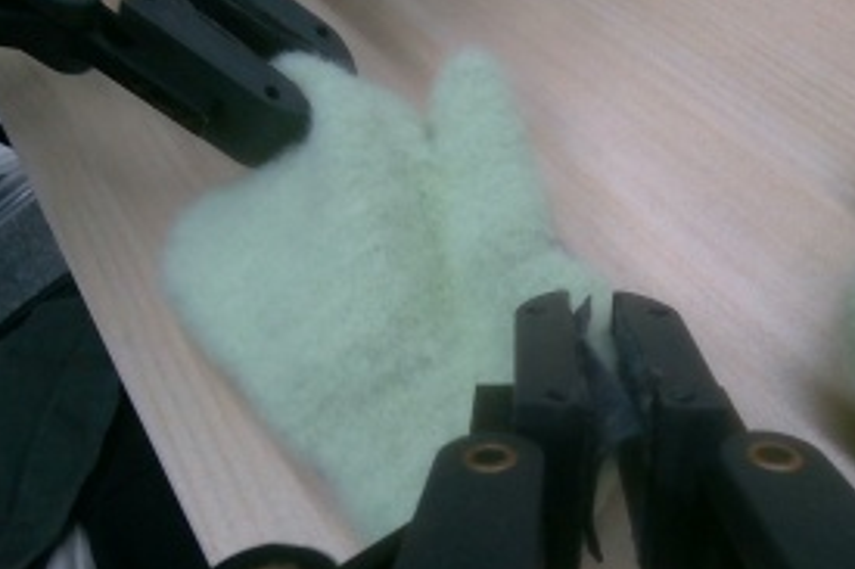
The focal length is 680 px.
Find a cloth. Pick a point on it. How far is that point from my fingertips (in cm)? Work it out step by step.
Where the fingertips would meet: at (580, 340), depth ~ 11.2 cm
Cloth: at (355, 262), depth ~ 10.2 cm
Ahead = object depth - fingertip depth = 10.2 - 11.2 = -1.0 cm
Right of the fingertips ~ -3.5 cm
Down from the fingertips ~ -1.2 cm
Distance = sqrt(ahead**2 + right**2 + down**2) = sqrt((-1.0)**2 + (-3.5)**2 + (-1.2)**2) = 3.8 cm
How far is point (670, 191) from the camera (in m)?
0.140
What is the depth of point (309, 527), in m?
0.127
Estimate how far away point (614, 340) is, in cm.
9.1
